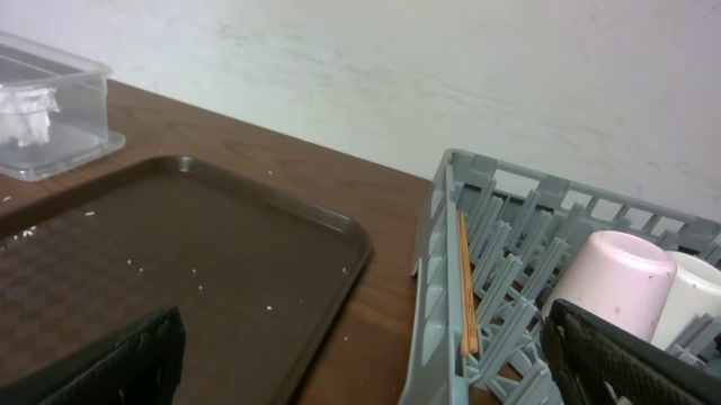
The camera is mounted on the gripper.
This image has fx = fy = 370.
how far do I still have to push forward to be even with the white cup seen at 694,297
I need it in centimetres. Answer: 16.5 cm
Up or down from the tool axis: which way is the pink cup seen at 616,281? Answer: down
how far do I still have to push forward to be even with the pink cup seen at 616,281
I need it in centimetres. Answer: 14.0 cm
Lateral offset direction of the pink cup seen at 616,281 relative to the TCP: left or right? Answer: right
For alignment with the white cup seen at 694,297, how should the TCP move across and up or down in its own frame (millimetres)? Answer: right 272 mm, down 122 mm
